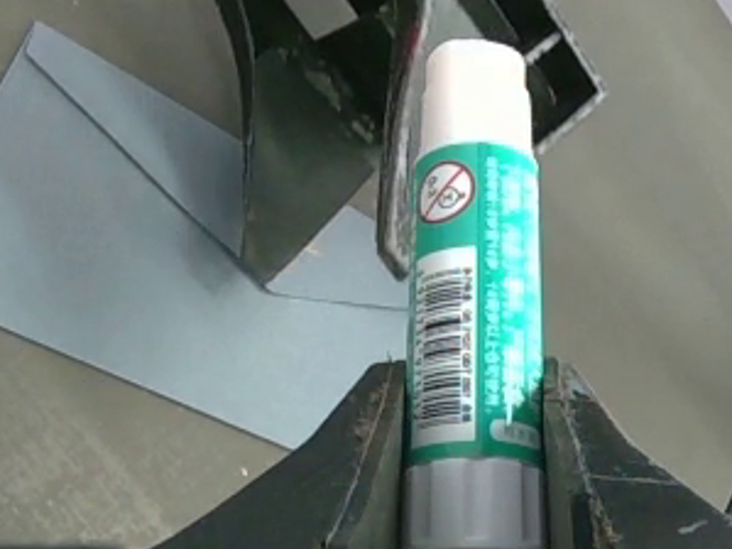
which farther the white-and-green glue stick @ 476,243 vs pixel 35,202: Pixel 35,202
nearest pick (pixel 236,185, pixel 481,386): Pixel 481,386
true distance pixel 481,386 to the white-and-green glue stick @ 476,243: 2cm
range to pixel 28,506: 29cm
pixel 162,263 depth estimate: 34cm
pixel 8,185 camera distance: 32cm
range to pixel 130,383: 32cm
